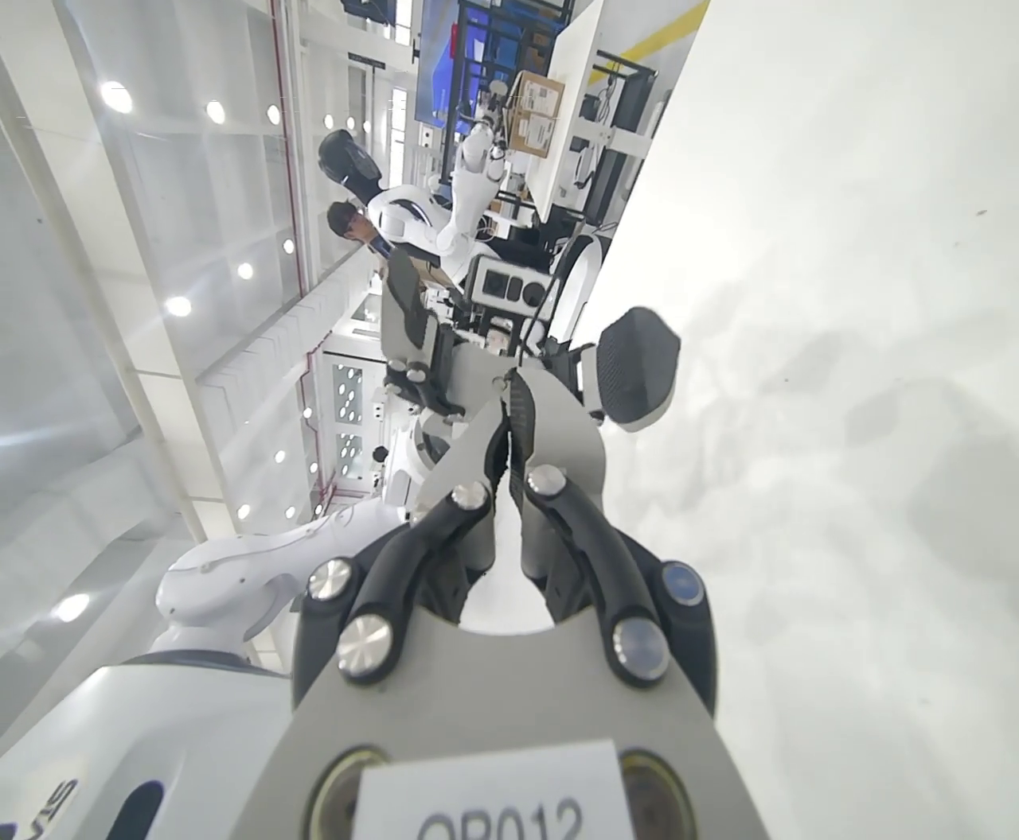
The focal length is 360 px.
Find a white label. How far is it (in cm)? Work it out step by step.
Position in the image: (550, 791)
Edge pixels: (359, 790), (623, 790)
Size in pixels = 623 - 359 = 264 px
Physical size ≈ 3.2 cm
Depth = focal length · physical size / size in pixels = 360 · 3.2 / 264 = 4.4 cm
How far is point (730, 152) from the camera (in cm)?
26.3
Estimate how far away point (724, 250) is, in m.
0.258
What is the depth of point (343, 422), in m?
4.787
